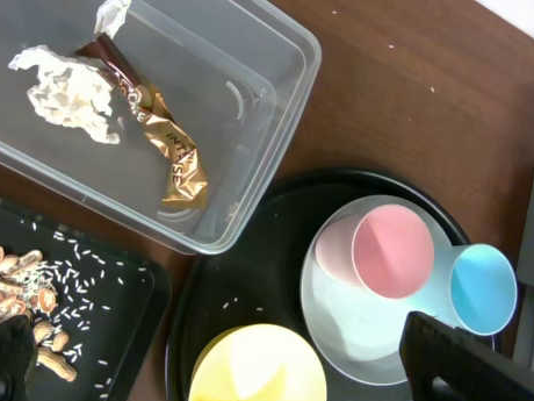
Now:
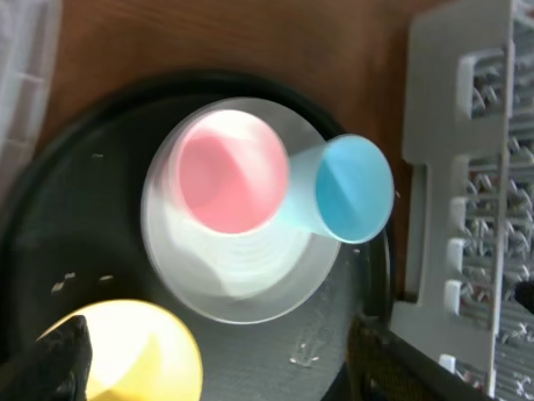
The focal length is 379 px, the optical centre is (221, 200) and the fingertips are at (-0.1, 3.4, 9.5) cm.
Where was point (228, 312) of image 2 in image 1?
[347, 367]
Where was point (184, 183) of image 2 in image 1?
[355, 246]
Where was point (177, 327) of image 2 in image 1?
[313, 357]
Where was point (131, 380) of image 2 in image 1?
[259, 398]
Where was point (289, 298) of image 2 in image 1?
[397, 372]
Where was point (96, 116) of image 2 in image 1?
[285, 186]
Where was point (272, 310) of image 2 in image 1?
[383, 378]
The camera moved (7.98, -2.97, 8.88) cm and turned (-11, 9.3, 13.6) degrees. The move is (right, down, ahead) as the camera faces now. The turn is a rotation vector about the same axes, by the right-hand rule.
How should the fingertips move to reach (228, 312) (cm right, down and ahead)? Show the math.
Match in image 1: (347, 367)
Lens distortion: small
Corrected for the turn = (347, 367) rotated by (11, -9.3, -13.6) degrees = (301, 258)
Shift in x = 301 - 228 = 73 px
Pixels from centre = 301 - 221 = 80 px
Depth = (focal length * move right - pixels from centre * move ahead) / shift = (379 * 7.98 - 80 * 8.88) / 73 = (3024.42 - 710.4) / 73 = 2314.02 / 73 = 31.7 cm
Right of the camera = (x - centre x) * depth / focal length = (228 - 221) * 31.7 / 379 = 0.6 cm
Down from the camera = (y - centre y) * depth / focal length = (312 - 200) * 31.7 / 379 = 9.4 cm
Offset = (right, down, depth) - fingertips = (0.6, 9.4, 31.7) - (-0.1, 3.4, 9.5) = (0.7, 6.0, 22.2) cm
Between the fingers? no
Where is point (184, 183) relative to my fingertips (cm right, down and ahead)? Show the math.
Match in image 1: (355, 246)
Lens distortion: small
Corrected for the turn = (355, 246) rotated by (11, -9.3, -13.6) degrees = (288, 149)
Shift in x = 288 - 184 = 104 px
Pixels from centre = 288 - 221 = 67 px
Depth = (focal length * move right - pixels from centre * move ahead) / shift = (379 * 7.98 - 67 * 8.88) / 104 = (3024.42 - 594.96) / 104 = 2429.46 / 104 = 23.4 cm
Right of the camera = (x - centre x) * depth / focal length = (184 - 221) * 23.4 / 379 = -2.3 cm
Down from the camera = (y - centre y) * depth / focal length = (183 - 200) * 23.4 / 379 = -1.0 cm
Offset = (right, down, depth) - fingertips = (-2.3, -1.0, 23.4) - (-0.1, 3.4, 9.5) = (-2.2, -4.4, 13.9) cm
Between the fingers? no
